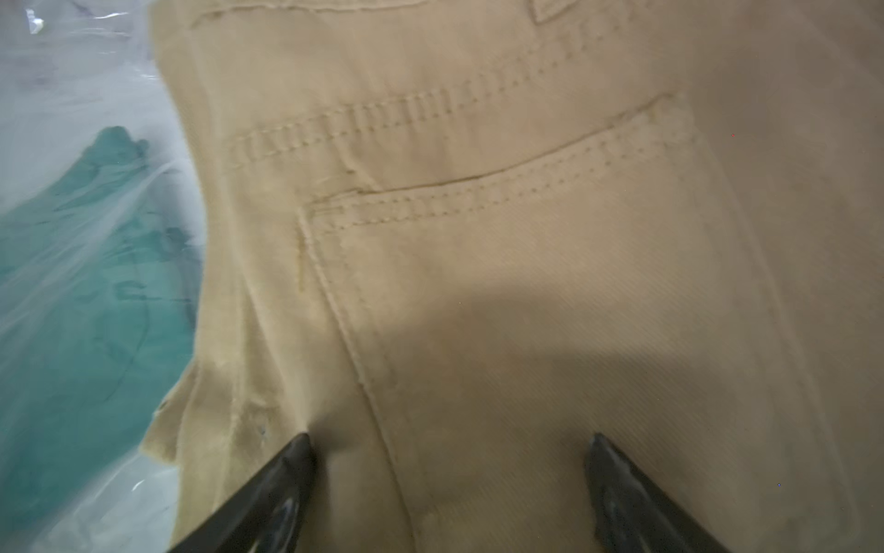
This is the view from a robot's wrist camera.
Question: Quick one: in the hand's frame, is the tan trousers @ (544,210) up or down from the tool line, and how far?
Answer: 6.2 cm up

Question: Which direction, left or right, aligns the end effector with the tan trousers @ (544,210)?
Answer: right

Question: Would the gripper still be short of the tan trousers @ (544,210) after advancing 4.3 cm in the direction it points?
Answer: no

